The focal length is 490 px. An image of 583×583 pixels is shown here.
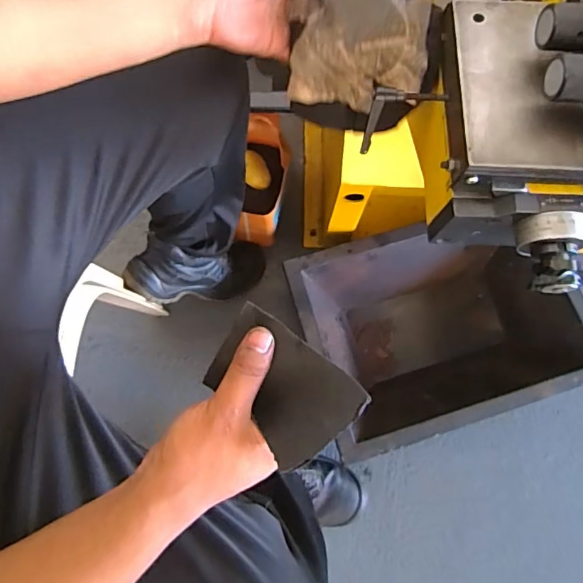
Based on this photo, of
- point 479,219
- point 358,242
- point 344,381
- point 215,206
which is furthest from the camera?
point 358,242

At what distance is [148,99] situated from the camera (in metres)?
0.417

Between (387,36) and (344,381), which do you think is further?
(387,36)

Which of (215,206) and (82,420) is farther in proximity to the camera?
(215,206)

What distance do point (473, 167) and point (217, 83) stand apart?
253 mm

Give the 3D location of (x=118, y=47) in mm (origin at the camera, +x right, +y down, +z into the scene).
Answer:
(-123, -176, 336)

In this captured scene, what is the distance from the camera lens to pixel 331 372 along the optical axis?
0.329 meters

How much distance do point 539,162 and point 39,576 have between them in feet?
1.400

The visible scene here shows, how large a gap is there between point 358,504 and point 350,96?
717mm

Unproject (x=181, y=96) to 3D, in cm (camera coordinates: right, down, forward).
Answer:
(-10.1, -18.2, 43.7)

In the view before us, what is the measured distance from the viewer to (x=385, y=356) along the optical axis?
0.973 m

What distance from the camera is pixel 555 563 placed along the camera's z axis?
925 millimetres

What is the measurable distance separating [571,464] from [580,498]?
0.184 feet

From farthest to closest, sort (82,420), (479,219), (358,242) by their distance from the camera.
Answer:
(358,242) > (82,420) > (479,219)

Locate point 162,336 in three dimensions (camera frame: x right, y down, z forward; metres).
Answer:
(-0.254, 0.081, 0.986)

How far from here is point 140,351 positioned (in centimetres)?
97.4

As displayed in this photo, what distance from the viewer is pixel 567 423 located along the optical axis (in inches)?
37.93

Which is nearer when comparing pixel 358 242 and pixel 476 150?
pixel 476 150

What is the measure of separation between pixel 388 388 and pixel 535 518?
33.8 centimetres

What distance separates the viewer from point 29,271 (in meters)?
0.396

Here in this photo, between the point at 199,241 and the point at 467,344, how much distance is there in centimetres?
55.1

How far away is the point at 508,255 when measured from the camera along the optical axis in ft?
3.005

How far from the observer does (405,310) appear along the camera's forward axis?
39.27 inches
